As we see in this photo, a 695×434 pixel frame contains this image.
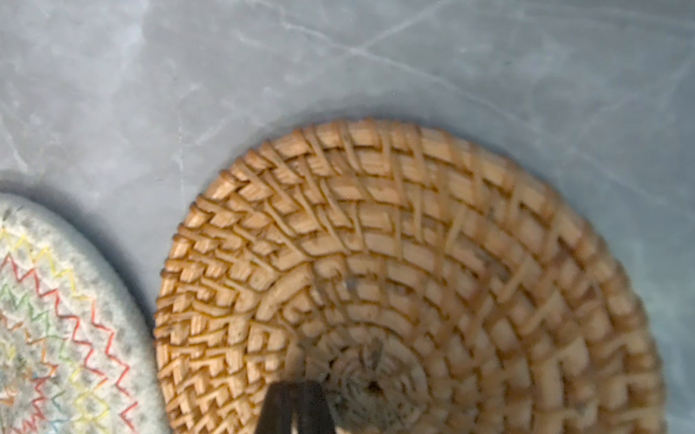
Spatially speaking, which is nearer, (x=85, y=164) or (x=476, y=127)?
(x=476, y=127)

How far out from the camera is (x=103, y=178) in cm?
10.7

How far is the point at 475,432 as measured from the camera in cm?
9.5

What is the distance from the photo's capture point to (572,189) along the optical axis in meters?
0.084

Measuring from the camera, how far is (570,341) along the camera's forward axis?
86mm

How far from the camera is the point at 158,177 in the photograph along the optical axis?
10.3 cm

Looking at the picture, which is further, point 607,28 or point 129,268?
point 129,268

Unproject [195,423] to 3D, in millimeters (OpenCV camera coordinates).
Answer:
(-39, 48, 112)

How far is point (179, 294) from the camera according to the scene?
105mm

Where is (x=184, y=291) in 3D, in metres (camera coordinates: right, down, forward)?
(-0.040, 0.017, 0.104)

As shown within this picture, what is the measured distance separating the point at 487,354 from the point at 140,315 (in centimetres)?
8.3

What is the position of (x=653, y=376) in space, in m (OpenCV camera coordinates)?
(0.052, 0.025, 0.085)

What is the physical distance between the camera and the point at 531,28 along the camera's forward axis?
78 millimetres

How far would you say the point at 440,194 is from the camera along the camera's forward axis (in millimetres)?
85

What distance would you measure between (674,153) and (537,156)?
0.021m

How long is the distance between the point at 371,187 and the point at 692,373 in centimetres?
6.3

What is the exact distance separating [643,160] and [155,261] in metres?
0.107

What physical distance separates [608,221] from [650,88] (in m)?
0.023

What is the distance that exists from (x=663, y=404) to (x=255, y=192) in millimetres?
84

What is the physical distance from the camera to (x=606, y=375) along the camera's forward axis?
8.7cm

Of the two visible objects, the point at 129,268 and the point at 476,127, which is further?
the point at 129,268
